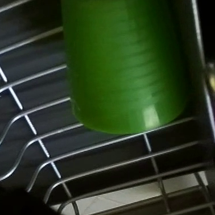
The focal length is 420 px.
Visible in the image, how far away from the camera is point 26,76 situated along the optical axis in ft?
1.035

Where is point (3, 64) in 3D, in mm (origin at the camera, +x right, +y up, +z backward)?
(-77, 32, -303)

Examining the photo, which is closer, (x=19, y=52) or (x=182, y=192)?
(x=19, y=52)

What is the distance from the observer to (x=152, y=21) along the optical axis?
0.232m

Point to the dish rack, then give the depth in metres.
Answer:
[30, 122], 0.342 metres

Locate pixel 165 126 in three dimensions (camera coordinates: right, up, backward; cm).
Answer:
(4.8, -1.6, -38.0)

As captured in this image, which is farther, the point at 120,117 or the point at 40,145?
the point at 40,145

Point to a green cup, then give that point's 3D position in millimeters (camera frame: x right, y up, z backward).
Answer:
(122, 48), at (8, 32, -233)

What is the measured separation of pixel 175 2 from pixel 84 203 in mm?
259

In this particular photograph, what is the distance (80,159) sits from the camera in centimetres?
38.8

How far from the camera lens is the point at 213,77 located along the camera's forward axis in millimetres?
192

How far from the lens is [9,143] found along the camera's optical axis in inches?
13.66

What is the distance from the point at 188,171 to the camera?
418 mm

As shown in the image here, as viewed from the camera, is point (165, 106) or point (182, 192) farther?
point (182, 192)

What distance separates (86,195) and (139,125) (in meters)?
0.189

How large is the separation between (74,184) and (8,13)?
193 mm

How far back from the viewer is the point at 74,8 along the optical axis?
0.767 ft

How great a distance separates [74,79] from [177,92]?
6.0 centimetres

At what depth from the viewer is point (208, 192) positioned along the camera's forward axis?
0.435 meters
